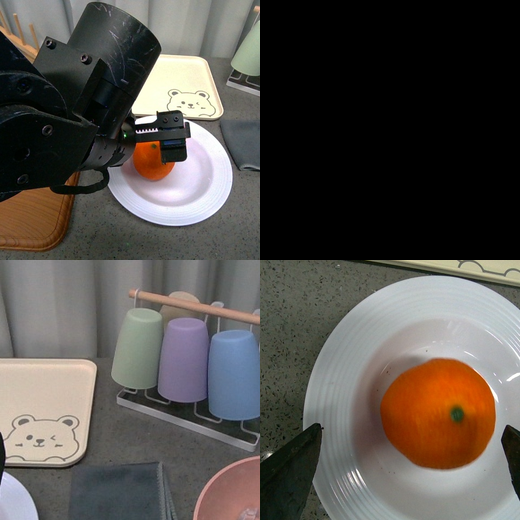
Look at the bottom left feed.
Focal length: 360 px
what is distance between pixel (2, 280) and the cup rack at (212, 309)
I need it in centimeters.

39.8 cm

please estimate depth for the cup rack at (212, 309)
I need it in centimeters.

51.2 cm

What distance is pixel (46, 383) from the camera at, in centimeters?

66.0 cm

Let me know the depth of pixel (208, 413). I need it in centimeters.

57.3 cm

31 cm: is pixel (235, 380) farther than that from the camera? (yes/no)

Yes

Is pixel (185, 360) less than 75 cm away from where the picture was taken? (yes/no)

Yes

